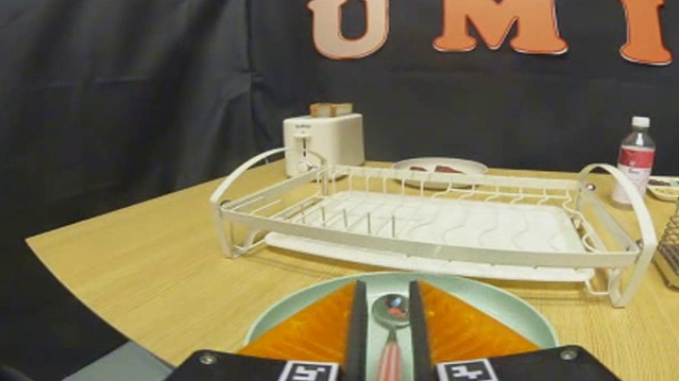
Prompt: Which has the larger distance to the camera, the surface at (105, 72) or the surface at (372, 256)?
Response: The surface at (105, 72).

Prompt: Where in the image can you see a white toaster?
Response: (324, 142)

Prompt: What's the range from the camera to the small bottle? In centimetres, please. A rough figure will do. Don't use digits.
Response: Thirty-nine centimetres.

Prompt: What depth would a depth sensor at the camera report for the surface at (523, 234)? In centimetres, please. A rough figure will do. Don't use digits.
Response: Thirty-eight centimetres.

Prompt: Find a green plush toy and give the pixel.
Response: Not in frame.

